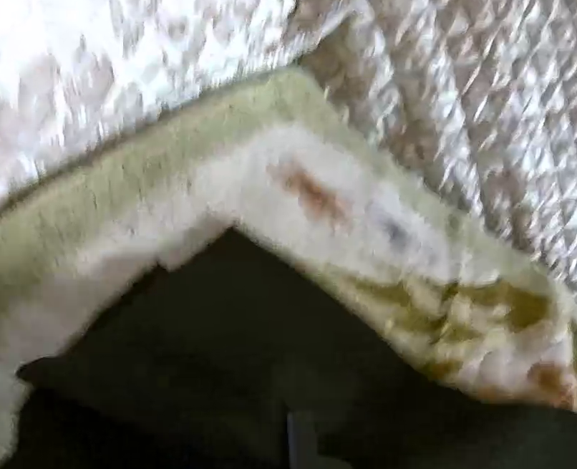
Query: Is the distance from the camera to the spot at column 493, row 155 smaller than the distance from the camera to the spot at column 71, row 46? True or false?
Result: false
Query: Check if the spot at column 145, row 173 is closer to camera than the spot at column 405, row 9. True or false?
Result: true
Query: Would you say the spot at column 449, row 205 lies more than 30 cm from where the camera is? True or false?
Result: true
Query: Which one is less deep in the scene, the spot at column 192, row 185 or the spot at column 46, row 39?
Result: The spot at column 46, row 39 is the nearer one.
Query: Estimate the distance that separates the spot at column 449, row 205 and the spot at column 405, row 9. Round it.
Result: Close to 22 cm.
